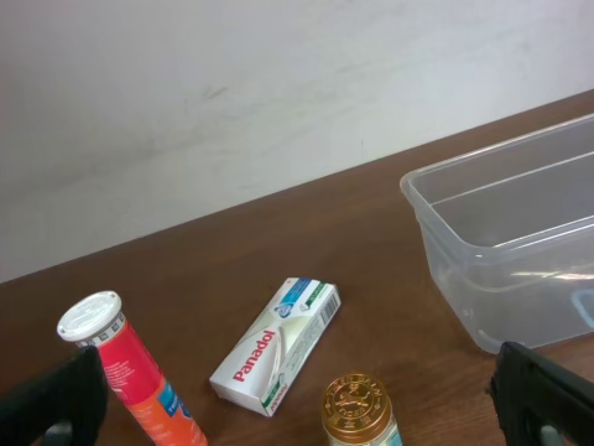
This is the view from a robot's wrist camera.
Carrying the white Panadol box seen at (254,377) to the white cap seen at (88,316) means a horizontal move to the left in the frame.
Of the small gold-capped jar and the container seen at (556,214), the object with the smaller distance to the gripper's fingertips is the small gold-capped jar.
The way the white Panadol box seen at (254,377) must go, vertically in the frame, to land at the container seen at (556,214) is up.
